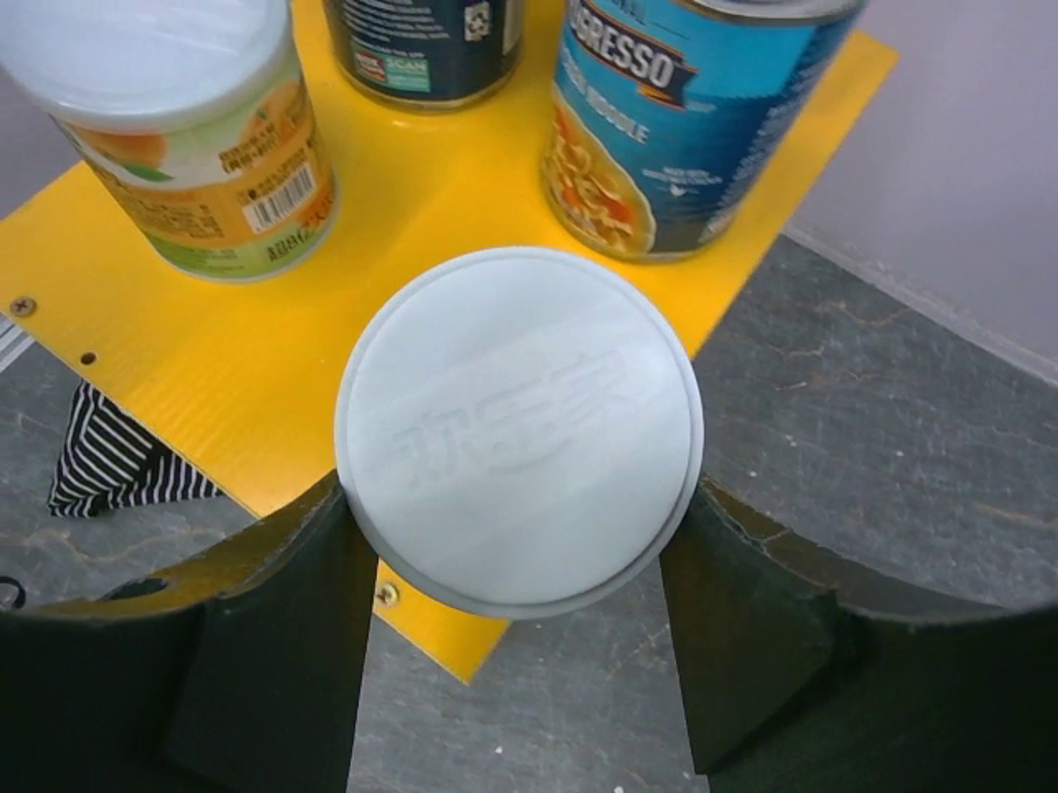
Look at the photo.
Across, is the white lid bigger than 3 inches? no
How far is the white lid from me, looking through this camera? Around 4.4 inches.
